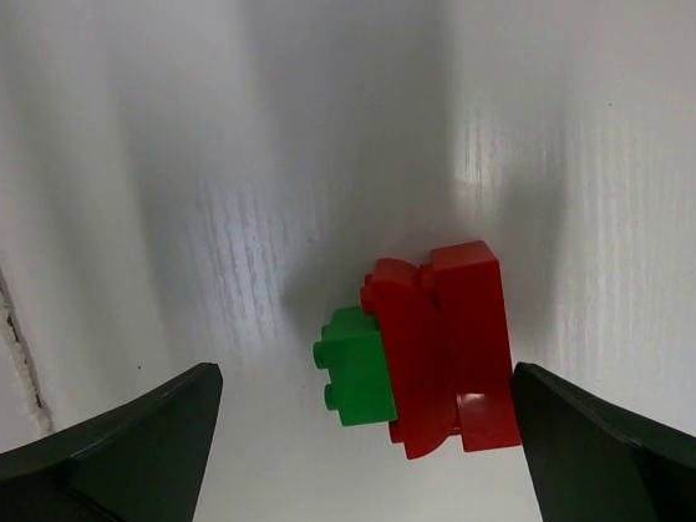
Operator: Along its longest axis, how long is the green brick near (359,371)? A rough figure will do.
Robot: 4 centimetres
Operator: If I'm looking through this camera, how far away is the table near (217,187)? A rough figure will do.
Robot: 17 centimetres
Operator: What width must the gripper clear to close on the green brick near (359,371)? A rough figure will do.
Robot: 2 centimetres
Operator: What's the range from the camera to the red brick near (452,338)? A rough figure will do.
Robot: 15 centimetres
